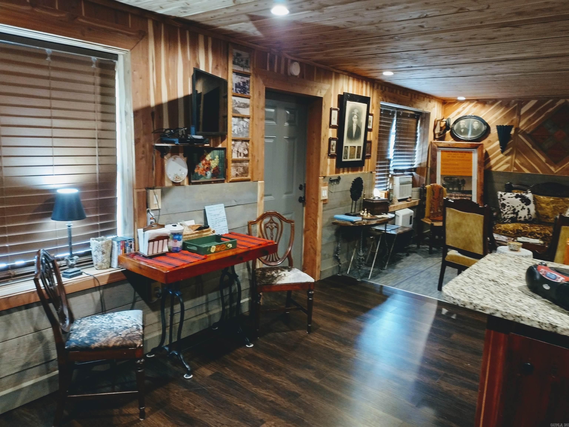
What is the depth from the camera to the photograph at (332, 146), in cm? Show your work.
Opposite edges: (333, 137), (332, 156)
Real span parallel to the image plane: about 21.1 cm
Span in pixels = sqrt((333 - 332)^2 + (156 - 137)^2) = 19 px
Focal length: about 440 px
Depth = focal length * real span / span in pixels = 440 * 21.1 / 19 = 488.6 cm
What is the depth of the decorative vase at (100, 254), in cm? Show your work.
Opposite edges: (100, 236), (104, 269)
Real span parallel to the image plane: about 22.2 cm
Span in pixels = sqrt((104 - 100)^2 + (269 - 236)^2) = 33 px
Depth = focal length * real span / span in pixels = 440 * 22.2 / 33 = 296.0 cm
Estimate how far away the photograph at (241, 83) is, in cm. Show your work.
Opposite edges: (241, 73), (241, 93)
Real span parallel to the image plane: about 17.2 cm
Span in pixels = 93 - 73 = 20 px
Depth = focal length * real span / span in pixels = 440 * 17.2 / 20 = 378.4 cm
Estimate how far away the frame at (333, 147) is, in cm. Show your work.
Opposite edges: (333, 137), (332, 156)
Real span parallel to the image plane: about 21.5 cm
Span in pixels = sqrt((333 - 332)^2 + (156 - 137)^2) = 19 px
Depth = focal length * real span / span in pixels = 440 * 21.5 / 19 = 497.9 cm
